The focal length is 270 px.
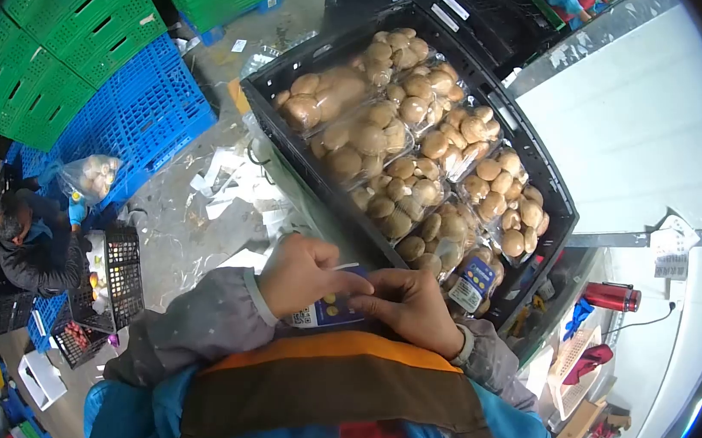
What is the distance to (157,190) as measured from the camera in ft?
3.689

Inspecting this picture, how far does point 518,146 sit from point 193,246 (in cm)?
137.0

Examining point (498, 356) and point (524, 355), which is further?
point (524, 355)

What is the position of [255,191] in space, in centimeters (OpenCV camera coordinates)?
(-46.1, -13.2, 122.0)

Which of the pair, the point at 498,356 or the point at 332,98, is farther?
the point at 332,98

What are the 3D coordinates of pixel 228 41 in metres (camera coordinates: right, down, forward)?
(-0.744, -1.105, 1.234)

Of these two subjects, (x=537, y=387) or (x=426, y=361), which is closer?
(x=426, y=361)

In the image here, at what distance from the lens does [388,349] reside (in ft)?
0.706

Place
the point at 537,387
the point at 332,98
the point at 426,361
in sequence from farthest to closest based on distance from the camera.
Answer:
1. the point at 537,387
2. the point at 332,98
3. the point at 426,361

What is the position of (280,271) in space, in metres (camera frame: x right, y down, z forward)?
(-0.063, 0.048, 0.229)

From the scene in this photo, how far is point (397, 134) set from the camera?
1.373 ft

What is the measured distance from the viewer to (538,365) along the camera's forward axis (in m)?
0.532

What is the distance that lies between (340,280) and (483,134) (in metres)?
0.380

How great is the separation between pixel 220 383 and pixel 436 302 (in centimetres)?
20.8

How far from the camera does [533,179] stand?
0.488 meters

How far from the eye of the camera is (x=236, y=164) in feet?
3.904

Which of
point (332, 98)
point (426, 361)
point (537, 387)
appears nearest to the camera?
point (426, 361)

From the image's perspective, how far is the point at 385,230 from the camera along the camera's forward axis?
423mm

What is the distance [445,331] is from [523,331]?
1.028 m

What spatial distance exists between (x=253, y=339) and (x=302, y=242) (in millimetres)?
99

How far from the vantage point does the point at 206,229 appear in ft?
3.822

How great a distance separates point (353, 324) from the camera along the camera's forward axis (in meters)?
0.258

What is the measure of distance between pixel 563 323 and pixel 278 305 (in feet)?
2.819
